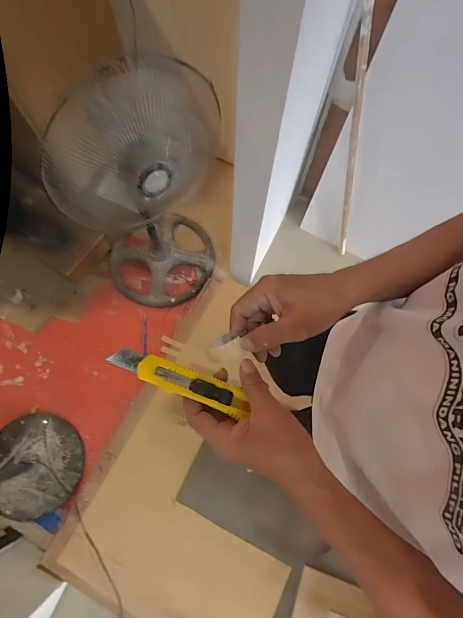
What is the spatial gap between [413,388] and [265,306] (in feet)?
0.49

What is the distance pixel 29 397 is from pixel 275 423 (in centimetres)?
141.4

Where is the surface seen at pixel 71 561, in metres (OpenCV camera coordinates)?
(-0.552, 0.869, 1.159)

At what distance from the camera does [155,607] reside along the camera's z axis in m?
1.14

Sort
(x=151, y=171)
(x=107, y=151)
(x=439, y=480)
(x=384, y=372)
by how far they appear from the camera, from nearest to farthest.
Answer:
(x=439, y=480) → (x=384, y=372) → (x=151, y=171) → (x=107, y=151)

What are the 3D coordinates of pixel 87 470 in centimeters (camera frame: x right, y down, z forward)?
(-56.2, 63.0, 131.3)

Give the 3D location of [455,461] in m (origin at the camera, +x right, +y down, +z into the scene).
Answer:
(0.153, 0.104, 0.229)

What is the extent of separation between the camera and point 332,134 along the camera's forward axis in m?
1.47

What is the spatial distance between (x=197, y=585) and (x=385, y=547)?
1211 millimetres

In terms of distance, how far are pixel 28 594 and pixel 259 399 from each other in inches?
49.57

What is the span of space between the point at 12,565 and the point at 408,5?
1945 mm

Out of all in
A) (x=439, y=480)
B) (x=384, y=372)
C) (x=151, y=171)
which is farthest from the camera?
(x=151, y=171)

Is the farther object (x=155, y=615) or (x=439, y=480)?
(x=155, y=615)

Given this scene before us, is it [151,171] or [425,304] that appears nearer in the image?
[425,304]

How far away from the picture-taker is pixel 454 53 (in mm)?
975

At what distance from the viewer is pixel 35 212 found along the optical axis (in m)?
1.39

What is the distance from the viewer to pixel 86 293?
153.3 cm

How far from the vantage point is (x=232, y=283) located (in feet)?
5.11

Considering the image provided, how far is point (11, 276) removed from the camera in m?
1.56

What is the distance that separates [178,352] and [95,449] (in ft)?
1.65

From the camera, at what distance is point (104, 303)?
1.58 meters

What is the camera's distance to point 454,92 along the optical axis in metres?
1.09

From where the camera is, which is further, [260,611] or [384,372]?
[260,611]
